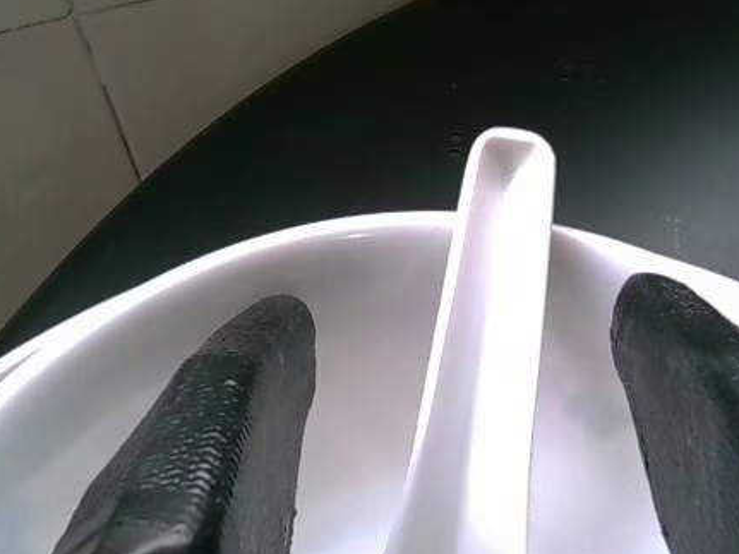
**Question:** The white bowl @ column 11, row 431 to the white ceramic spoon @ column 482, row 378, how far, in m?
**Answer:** 0.075 meters

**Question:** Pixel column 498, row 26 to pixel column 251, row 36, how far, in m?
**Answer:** 0.093 meters

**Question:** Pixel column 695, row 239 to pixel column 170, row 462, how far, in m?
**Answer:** 0.168 meters

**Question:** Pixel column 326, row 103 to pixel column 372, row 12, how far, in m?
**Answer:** 0.077 meters

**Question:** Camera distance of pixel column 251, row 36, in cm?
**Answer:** 26.6 centimeters

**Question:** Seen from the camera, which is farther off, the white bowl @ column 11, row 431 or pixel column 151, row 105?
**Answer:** pixel column 151, row 105

